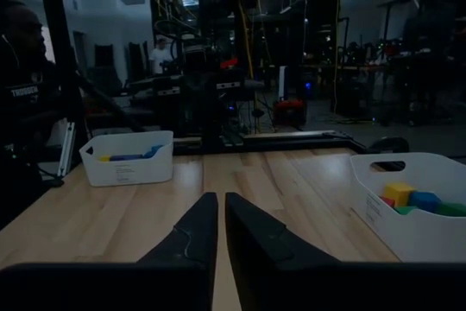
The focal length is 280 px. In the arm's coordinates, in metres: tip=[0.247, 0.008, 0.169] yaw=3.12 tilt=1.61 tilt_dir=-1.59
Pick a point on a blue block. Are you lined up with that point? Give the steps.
Blue block: at (423, 199)
Going straight down, the gripper lands: below the picture
Error right in the picture ≈ 0.307 m
Error up in the picture ≈ 0.266 m
Picture right, in the arm's axes = (cos(yaw), sin(yaw)) = (cos(3.12), sin(3.12)) = (-1.000, 0.022)
Picture up, in the arm's axes = (-sin(yaw), cos(yaw)) = (-0.022, -1.000)
Move = error right × picture right + error up × picture up = 0.307 × (-1.000, 0.022) + 0.266 × (-0.022, -1.000) = (-0.313, -0.259) m
New position = tip + move = (0.247, 0.008) + (-0.313, -0.259) = (-0.066, -0.251) m
Length of the move = √((-0.313)² + (-0.259)²) = 0.406 m
Lined up (within 0.02 m)? 0.406 ≥ 0.02, so no
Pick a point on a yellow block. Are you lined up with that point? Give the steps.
Yellow block: at (398, 190)
Going straight down, the gripper lands: below the picture
Error right in the picture ≈ 0.287 m
Error up in the picture ≈ 0.290 m
Picture right, in the arm's axes = (cos(yaw), sin(yaw)) = (cos(3.12), sin(3.12)) = (-1.000, 0.022)
Picture up, in the arm's axes = (-sin(yaw), cos(yaw)) = (-0.022, -1.000)
Move = error right × picture right + error up × picture up = 0.287 × (-1.000, 0.022) + 0.290 × (-0.022, -1.000) = (-0.293, -0.284) m
New position = tip + move = (0.247, 0.008) + (-0.293, -0.284) = (-0.046, -0.276) m
Length of the move = √((-0.293)² + (-0.284)²) = 0.408 m
Lined up (within 0.02 m)? 0.408 ≥ 0.02, so no
